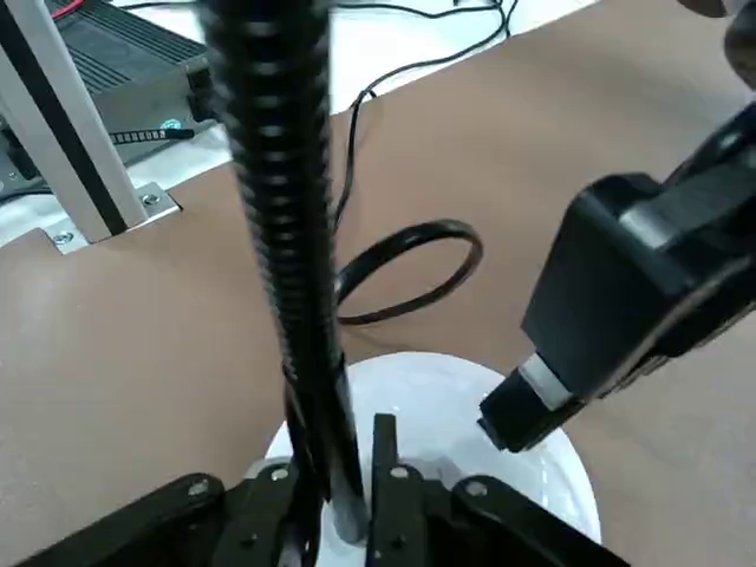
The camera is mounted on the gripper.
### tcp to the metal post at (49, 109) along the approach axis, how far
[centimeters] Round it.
11

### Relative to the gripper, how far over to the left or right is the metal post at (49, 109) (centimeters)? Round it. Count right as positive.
-17

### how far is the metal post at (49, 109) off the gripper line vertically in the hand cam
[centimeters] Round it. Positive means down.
-14

